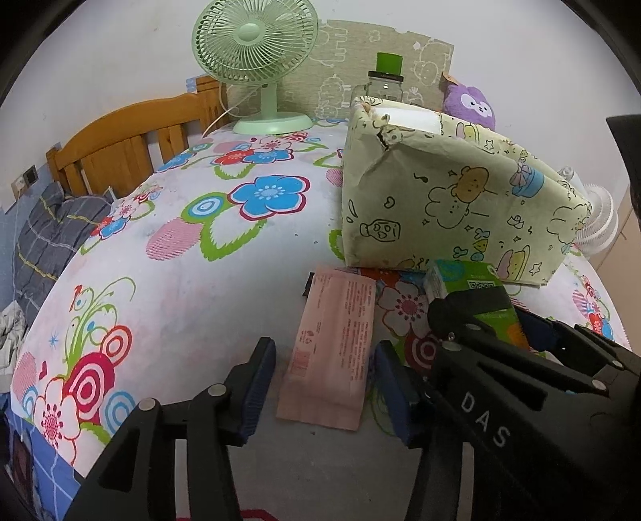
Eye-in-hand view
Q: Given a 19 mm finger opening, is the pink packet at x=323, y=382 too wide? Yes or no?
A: yes
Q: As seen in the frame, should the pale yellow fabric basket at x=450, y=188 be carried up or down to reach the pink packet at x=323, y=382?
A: down
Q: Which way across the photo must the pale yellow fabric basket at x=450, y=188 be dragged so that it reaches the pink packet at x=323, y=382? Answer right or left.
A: left
